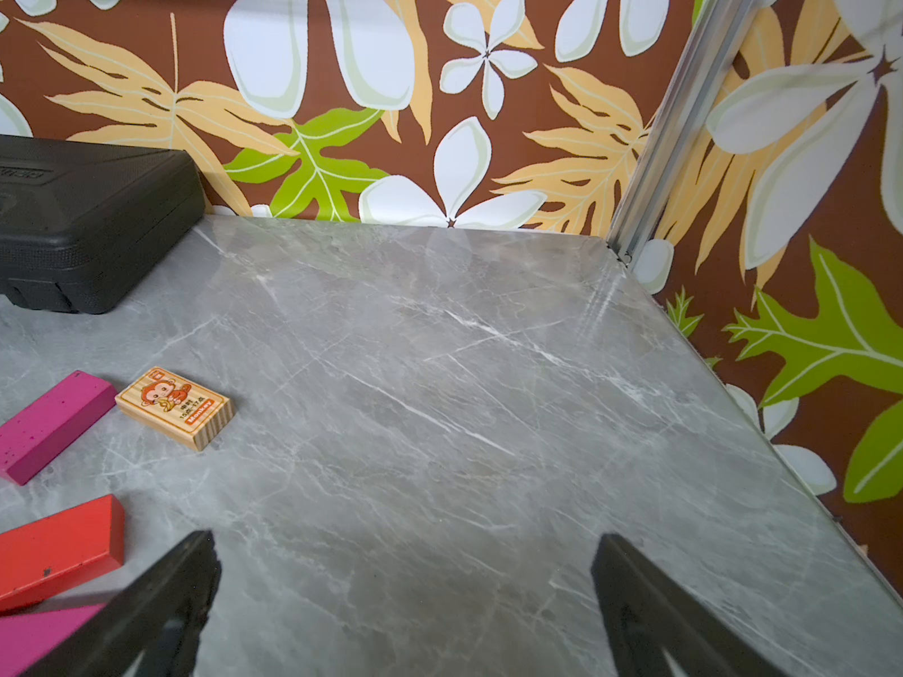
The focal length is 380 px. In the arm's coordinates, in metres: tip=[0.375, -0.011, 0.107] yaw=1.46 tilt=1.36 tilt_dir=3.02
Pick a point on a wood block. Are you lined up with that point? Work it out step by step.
Wood block: pixel (31, 562)
Going straight down, the gripper lands at: (395, 669)
Gap right in the image ≈ -0.155 m
Gap up in the image ≈ 0.026 m
Image right, in the arm's axes = (cos(yaw), sin(yaw)) = (cos(1.46), sin(1.46)) = (0.111, 0.994)
Image up, in the arm's axes = (-sin(yaw), cos(yaw)) = (-0.994, 0.111)
Move = gap right * image right + gap up * image up = -0.155 * (0.111, 0.994) + 0.026 * (-0.994, 0.111) = (-0.043, -0.151) m
New position = tip + move = (0.375, -0.011) + (-0.043, -0.151) = (0.332, -0.162) m
Distance to move = sqrt((-0.043)^2 + (-0.151)^2) = 0.157 m
Lined up (within 0.02 m)? 0.157 >= 0.02, so no
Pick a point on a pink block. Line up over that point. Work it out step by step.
Pink block: pixel (50, 424)
Going straight down, the gripper lands at: (395, 669)
Gap right in the image ≈ -0.192 m
Gap up in the image ≈ 0.090 m
Image right, in the arm's axes = (cos(yaw), sin(yaw)) = (cos(1.46), sin(1.46)) = (0.111, 0.994)
Image up, in the arm's axes = (-sin(yaw), cos(yaw)) = (-0.994, 0.111)
Move = gap right * image right + gap up * image up = -0.192 * (0.111, 0.994) + 0.090 * (-0.994, 0.111) = (-0.111, -0.181) m
New position = tip + move = (0.375, -0.011) + (-0.111, -0.181) = (0.264, -0.192) m
Distance to move = sqrt((-0.111)^2 + (-0.181)^2) = 0.212 m
Lined up to begin with (within 0.02 m)? 0.212 >= 0.02, so no
